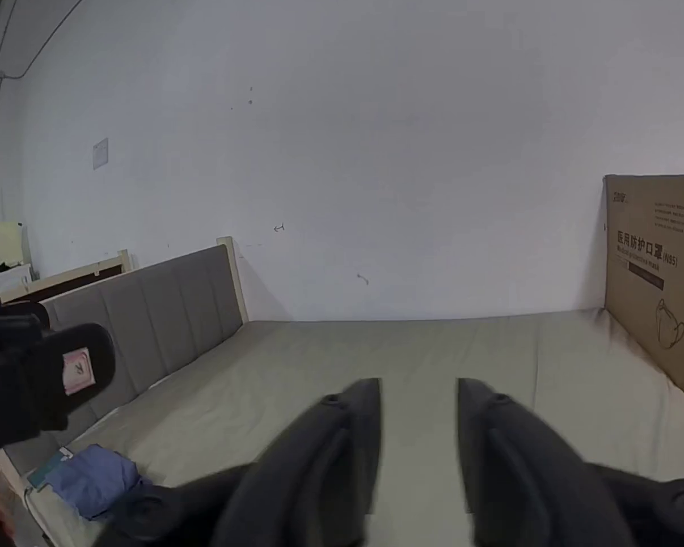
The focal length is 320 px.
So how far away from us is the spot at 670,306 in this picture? 487 millimetres
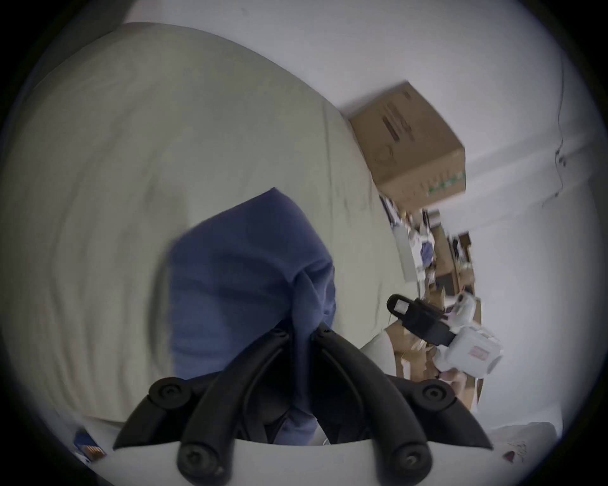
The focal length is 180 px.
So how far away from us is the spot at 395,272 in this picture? 674 millimetres
